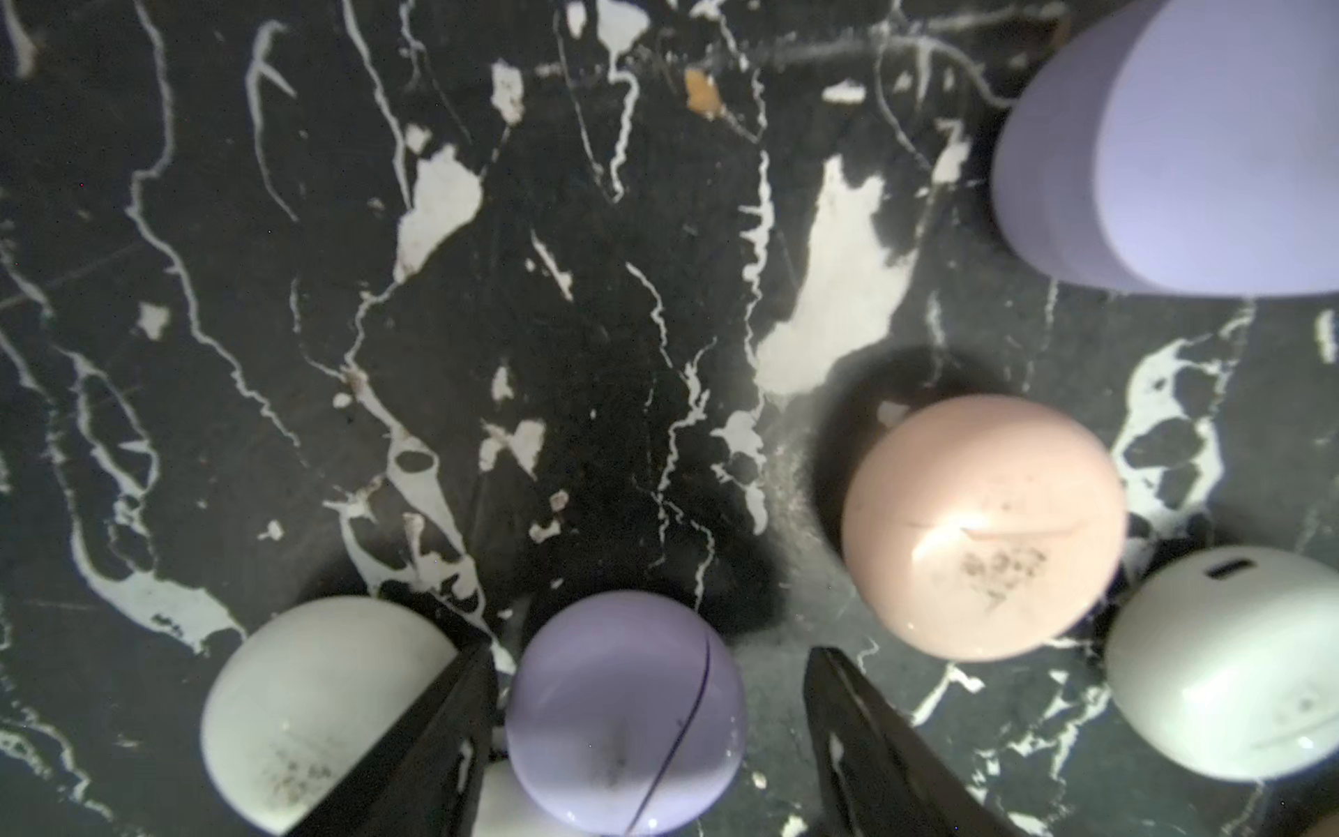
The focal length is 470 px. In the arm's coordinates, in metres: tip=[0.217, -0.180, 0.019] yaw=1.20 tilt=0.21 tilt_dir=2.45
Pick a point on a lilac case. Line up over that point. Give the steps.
Lilac case: pixel (627, 713)
Spot straight below the gripper: (655, 674)
Error right in the image ≈ -0.006 m
Error up in the image ≈ -0.001 m
Image right, in the arm's axes = (cos(yaw), sin(yaw)) = (cos(1.20), sin(1.20)) = (0.362, 0.932)
Image up, in the arm's axes = (-sin(yaw), cos(yaw)) = (-0.932, 0.362)
Move = error right × image right + error up × image up = -0.006 × (0.362, 0.932) + (-0.001) × (-0.932, 0.362) = (-0.001, -0.006) m
New position = tip + move = (0.217, -0.180) + (-0.001, -0.006) = (0.216, -0.186) m
Length of the move = √((-0.001)² + (-0.006)²) = 0.006 m
Lined up before the move (within 0.02 m)? 0.006 < 0.02, so yes
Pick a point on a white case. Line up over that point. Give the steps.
White case: pixel (319, 702)
Spot straight below the gripper: (655, 674)
Error right in the image ≈ -0.062 m
Error up in the image ≈ 0.003 m
Image right, in the arm's axes = (cos(yaw), sin(yaw)) = (cos(1.20), sin(1.20)) = (0.362, 0.932)
Image up, in the arm's axes = (-sin(yaw), cos(yaw)) = (-0.932, 0.362)
Move = error right × image right + error up × image up = -0.062 × (0.362, 0.932) + 0.003 × (-0.932, 0.362) = (-0.025, -0.057) m
New position = tip + move = (0.217, -0.180) + (-0.025, -0.057) = (0.192, -0.237) m
Length of the move = √((-0.025)² + (-0.057)²) = 0.062 m
Lined up before the move (within 0.02 m)? 0.062 ≥ 0.02, so no
